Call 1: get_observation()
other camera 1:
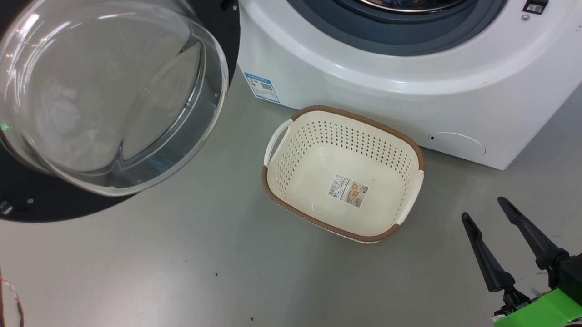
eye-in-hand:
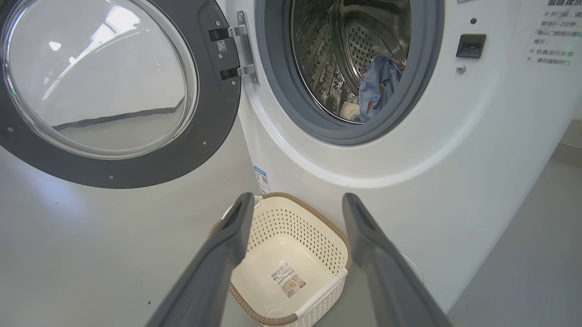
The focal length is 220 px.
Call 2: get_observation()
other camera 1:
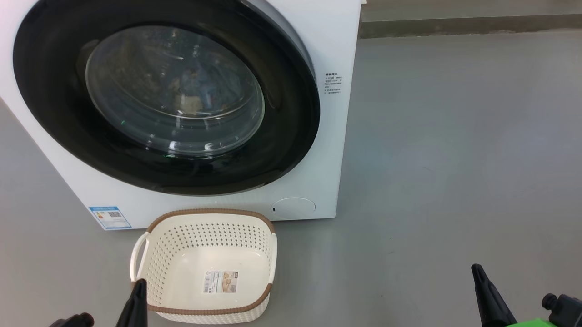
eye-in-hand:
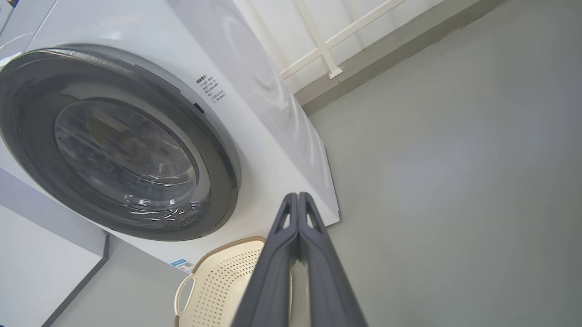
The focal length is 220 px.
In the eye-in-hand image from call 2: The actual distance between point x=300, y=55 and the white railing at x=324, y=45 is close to one hundred twenty-seven millimetres.
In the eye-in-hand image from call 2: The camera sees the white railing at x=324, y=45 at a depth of one thousand ninety millimetres.
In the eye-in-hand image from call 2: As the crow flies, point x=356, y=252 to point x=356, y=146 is four hundred millimetres.
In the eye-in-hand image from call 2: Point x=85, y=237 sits one thousand five hundred sixty-seven millimetres from the camera.
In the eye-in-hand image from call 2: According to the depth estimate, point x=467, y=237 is four hundred fourteen millimetres from the camera.
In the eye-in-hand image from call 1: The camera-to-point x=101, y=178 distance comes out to four hundred thirty-five millimetres.
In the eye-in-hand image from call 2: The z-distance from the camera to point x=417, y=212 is five hundred seven millimetres.
